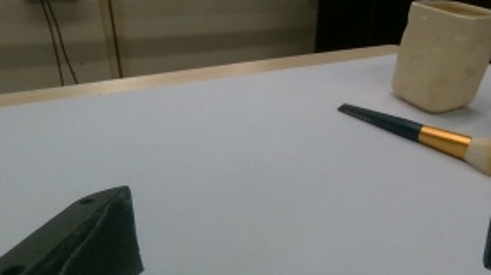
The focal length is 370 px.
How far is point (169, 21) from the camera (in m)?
1.44
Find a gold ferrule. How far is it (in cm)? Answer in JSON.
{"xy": [447, 141], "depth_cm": 34.7}
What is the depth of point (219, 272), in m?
0.22
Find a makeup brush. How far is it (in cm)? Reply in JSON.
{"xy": [479, 152], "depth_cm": 32.7}
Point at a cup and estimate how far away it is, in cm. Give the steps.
Pixel: (452, 33)
Endpoints: (400, 43), (486, 68)
Size in the image = sqrt((486 - 400)^2 + (68 - 43)^2) = 90 px
Real size: about 9.8 cm
Distance from the camera = focal length * real size / size in the image = 370 * 9.8 / 90 = 40.3 cm
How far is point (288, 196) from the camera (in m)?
0.28
